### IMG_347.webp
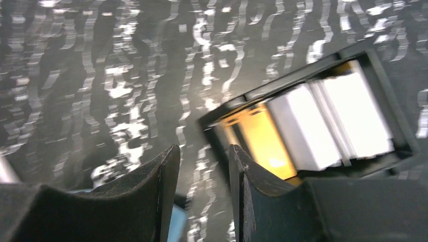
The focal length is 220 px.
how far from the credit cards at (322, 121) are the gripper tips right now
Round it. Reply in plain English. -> Straight-line range from the fingertips to the credit cards at (322, 121): 13 cm.
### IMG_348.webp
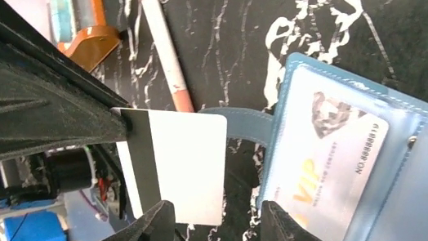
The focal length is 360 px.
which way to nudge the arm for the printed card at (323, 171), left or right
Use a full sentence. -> Relative to the gripper, the printed card at (323, 171) is on the right.
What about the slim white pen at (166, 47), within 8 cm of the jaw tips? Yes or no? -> no
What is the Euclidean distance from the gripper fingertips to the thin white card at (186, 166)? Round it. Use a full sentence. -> The distance separating the thin white card at (186, 166) from the fingertips is 4 cm.
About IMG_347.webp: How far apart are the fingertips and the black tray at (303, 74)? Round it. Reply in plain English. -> Straight-line range from the fingertips to the black tray at (303, 74): 11 cm.
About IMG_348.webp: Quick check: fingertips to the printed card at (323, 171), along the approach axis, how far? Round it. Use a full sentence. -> Projected onto the approach axis, the distance from the fingertips to the printed card at (323, 171) comes to 3 cm.
